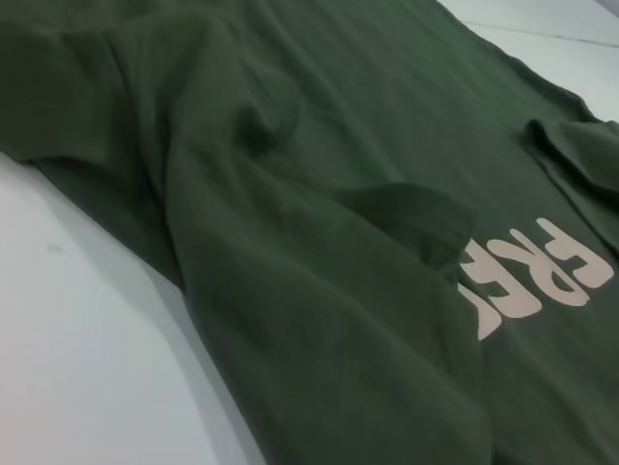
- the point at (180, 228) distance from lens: 27.0 centimeters.
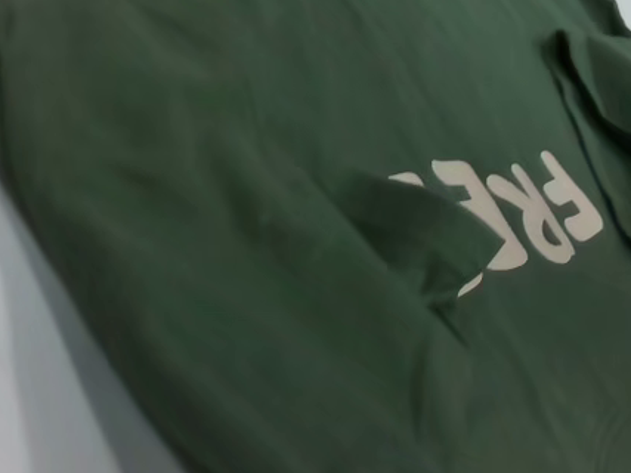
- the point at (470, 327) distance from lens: 33.7 centimeters.
